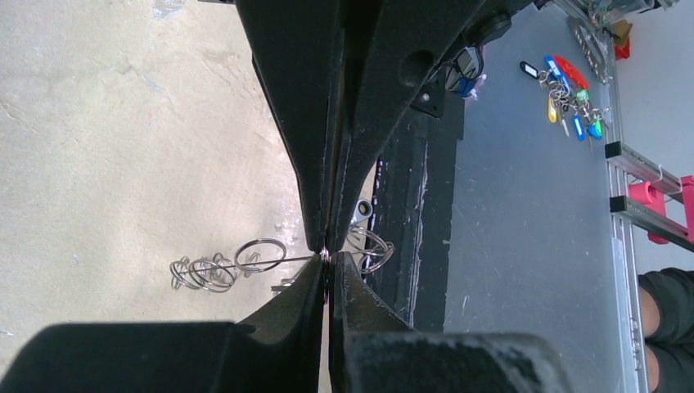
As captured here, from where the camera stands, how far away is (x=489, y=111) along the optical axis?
523 millimetres

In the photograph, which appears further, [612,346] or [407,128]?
[612,346]

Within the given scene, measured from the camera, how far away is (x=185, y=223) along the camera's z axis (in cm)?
29.1

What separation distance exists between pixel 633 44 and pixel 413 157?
2.729 m

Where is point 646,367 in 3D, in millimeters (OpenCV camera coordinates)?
(499, 285, 592)

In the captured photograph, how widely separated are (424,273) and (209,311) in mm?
229

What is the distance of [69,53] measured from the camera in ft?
0.896

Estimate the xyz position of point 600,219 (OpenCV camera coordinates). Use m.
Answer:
(0.443, 0.036, 0.623)

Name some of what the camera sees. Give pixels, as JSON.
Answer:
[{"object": "keyring", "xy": [282, 261]}]

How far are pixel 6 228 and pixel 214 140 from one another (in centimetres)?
15.5

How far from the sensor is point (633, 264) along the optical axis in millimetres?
644

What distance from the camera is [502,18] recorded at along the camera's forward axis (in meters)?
0.358

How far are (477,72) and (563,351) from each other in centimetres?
41.6

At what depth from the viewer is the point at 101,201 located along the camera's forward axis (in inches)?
10.42

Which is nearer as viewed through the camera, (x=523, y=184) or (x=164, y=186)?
(x=164, y=186)

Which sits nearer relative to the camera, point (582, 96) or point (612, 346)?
point (612, 346)

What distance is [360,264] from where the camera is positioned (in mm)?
365

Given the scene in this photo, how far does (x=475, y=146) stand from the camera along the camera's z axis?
0.491m
